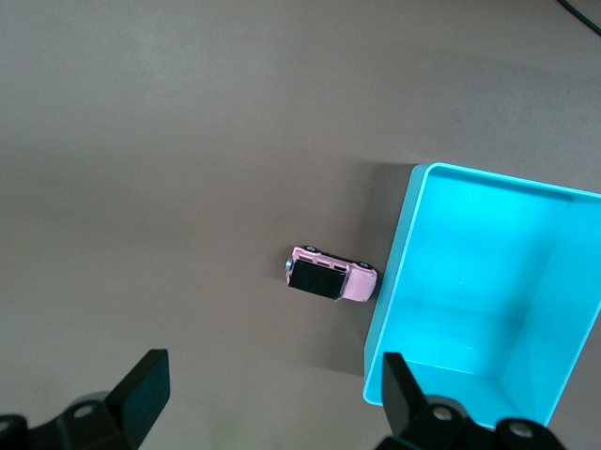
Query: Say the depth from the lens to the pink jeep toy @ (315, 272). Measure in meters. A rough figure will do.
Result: That's 0.46 m.
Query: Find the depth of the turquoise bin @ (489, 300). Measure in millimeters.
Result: 505 mm, roughly.
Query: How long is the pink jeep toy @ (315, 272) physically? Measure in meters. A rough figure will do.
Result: Approximately 0.12 m.
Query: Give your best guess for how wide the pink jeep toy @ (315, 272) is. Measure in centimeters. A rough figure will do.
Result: I'd estimate 6 cm.
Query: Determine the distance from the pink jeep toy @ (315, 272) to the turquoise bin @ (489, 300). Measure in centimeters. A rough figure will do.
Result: Somewhere around 25 cm.
